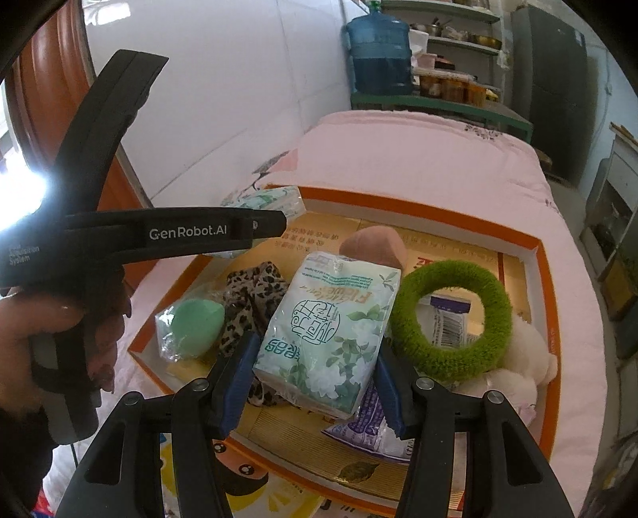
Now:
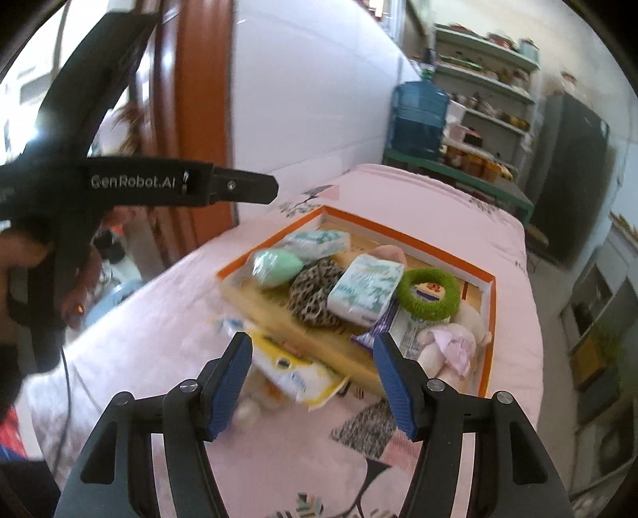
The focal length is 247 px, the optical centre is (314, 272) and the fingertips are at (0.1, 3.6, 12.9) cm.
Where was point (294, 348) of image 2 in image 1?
[235, 461]
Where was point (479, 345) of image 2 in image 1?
[540, 386]
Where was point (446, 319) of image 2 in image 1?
[492, 369]
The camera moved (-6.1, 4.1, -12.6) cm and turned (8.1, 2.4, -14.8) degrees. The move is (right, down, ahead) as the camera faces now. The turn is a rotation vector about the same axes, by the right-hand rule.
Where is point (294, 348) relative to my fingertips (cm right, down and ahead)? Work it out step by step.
Match in image 1: (235, 461)
Lens distortion: too large to triangulate
Depth by eye ≈ 21.9 cm
Right of the camera ≈ -1.8 cm
Down from the camera ≈ 7.0 cm
Offset = (right, down, depth) - fingertips = (-1.8, 7.0, 21.9) - (0.1, 3.6, 12.9) = (-1.9, 3.4, 9.0) cm
Between the fingers? no
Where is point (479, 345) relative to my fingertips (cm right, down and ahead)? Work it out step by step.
Match in image 1: (540, 386)
Lens distortion: too large to triangulate
Depth by eye ≈ 20.4 cm
Right of the camera ≈ 16.9 cm
Down from the camera ≈ 7.4 cm
Offset = (right, down, depth) - fingertips = (16.9, 7.4, 20.4) - (0.1, 3.6, 12.9) = (16.8, 3.8, 7.5) cm
Between the fingers? no
